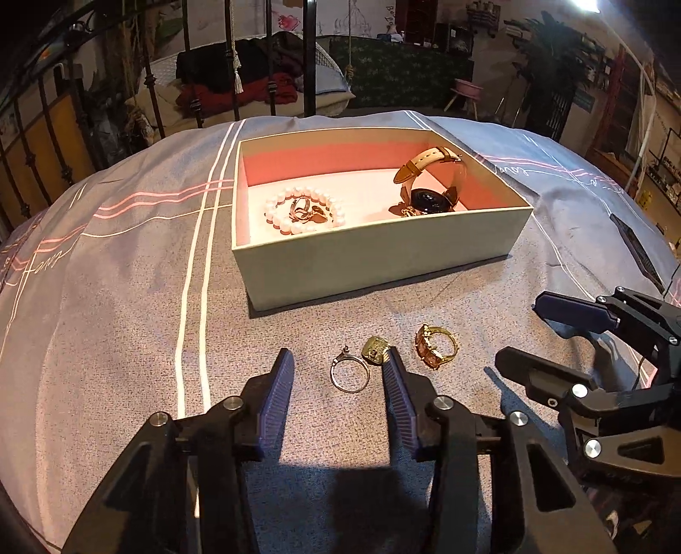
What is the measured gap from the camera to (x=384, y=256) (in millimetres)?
137

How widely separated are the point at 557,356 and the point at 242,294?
20.0 cm

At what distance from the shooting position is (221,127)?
31.4 cm

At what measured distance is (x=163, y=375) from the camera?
10.6cm

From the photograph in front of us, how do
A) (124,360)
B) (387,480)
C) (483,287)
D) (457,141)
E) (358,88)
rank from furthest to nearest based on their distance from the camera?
(358,88) → (457,141) → (483,287) → (124,360) → (387,480)

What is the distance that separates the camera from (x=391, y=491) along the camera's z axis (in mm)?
82

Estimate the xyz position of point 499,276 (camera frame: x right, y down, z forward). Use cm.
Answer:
(11.5, -0.8, 16.3)

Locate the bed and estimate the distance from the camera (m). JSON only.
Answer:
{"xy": [128, 298], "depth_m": 0.134}

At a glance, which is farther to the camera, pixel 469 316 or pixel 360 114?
pixel 360 114

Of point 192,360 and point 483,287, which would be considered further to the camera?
point 483,287

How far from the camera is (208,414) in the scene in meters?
0.07

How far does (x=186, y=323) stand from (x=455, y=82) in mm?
3260

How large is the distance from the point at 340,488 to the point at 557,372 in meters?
0.10

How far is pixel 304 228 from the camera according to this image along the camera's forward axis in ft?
0.60

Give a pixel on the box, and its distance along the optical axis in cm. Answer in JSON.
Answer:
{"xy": [375, 252], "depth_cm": 13.2}

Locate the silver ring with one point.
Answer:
[350,374]

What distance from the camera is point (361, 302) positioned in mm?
147

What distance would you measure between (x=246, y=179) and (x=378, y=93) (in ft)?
8.00

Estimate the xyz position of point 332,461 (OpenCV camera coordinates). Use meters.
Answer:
(-0.003, 0.072, 0.091)

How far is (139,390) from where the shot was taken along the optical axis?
0.323 ft
